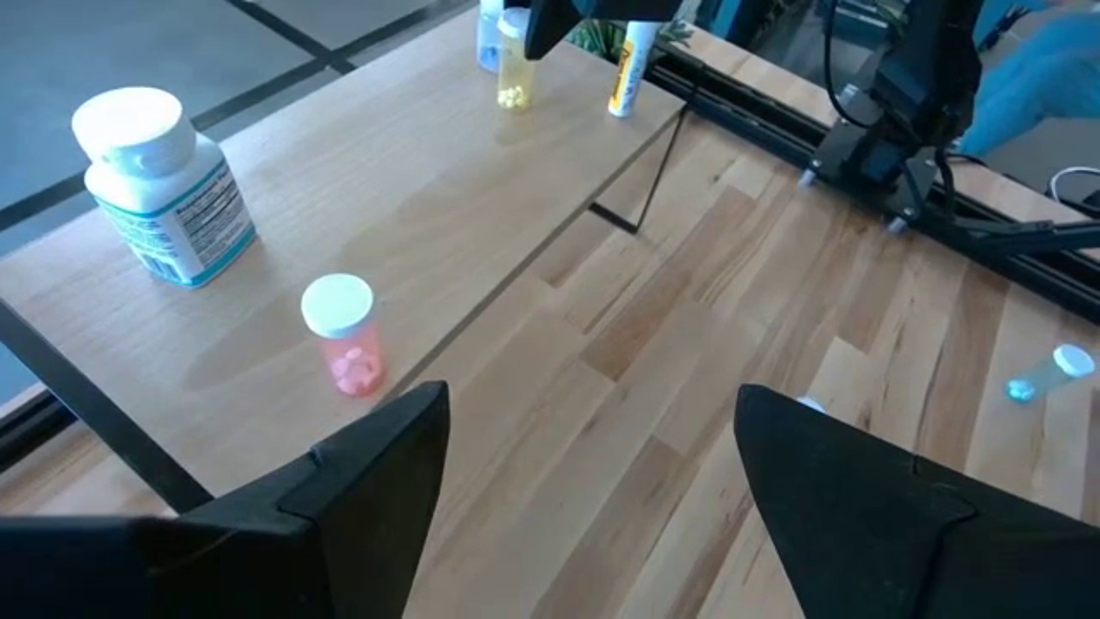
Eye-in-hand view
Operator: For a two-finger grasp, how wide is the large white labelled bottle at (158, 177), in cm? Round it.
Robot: around 5 cm
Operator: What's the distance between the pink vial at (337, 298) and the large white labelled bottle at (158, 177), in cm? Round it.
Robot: around 10 cm
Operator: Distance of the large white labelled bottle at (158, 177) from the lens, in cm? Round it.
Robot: around 23 cm
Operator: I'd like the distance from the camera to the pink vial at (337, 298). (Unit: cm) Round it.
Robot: around 21 cm
